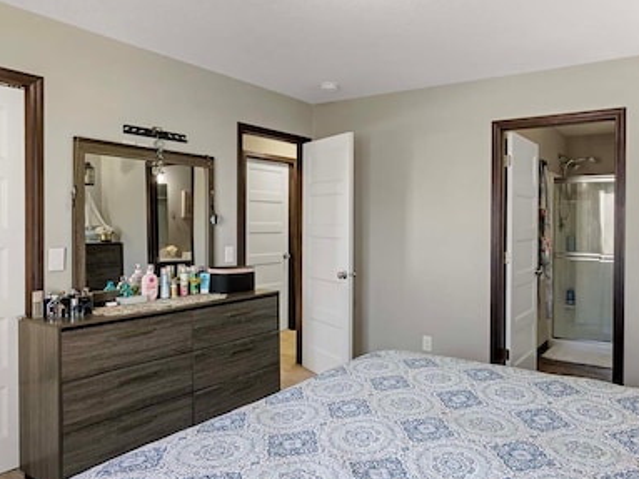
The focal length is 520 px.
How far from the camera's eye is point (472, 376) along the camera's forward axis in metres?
2.18

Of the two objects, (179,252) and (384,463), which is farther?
(179,252)

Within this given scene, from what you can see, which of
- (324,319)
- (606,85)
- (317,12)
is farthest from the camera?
(324,319)

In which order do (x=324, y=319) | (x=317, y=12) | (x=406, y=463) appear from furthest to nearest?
1. (x=324, y=319)
2. (x=317, y=12)
3. (x=406, y=463)

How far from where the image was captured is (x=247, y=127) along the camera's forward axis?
13.5ft

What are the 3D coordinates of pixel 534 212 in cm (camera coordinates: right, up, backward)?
(183, 22, -422)

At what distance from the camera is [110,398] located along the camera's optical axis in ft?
9.07

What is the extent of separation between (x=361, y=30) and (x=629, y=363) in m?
2.72

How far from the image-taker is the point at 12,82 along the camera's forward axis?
9.34 feet

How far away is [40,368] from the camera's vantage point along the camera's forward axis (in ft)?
8.89

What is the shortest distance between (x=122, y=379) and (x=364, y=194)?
8.06 feet

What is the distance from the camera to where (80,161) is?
3.11m

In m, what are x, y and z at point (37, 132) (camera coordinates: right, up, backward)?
(-1.48, 0.56, -2.92)

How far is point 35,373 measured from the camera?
275cm

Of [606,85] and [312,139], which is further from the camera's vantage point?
[312,139]

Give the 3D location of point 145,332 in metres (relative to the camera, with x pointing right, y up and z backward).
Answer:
(-0.93, -0.51, -2.92)

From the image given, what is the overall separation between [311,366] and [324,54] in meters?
2.58

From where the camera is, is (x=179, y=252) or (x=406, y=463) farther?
(x=179, y=252)

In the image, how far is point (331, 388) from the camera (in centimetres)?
205

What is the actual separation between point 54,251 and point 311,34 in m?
1.89

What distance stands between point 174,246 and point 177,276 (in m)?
0.21

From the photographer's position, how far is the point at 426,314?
4131 millimetres

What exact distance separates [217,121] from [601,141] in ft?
14.2
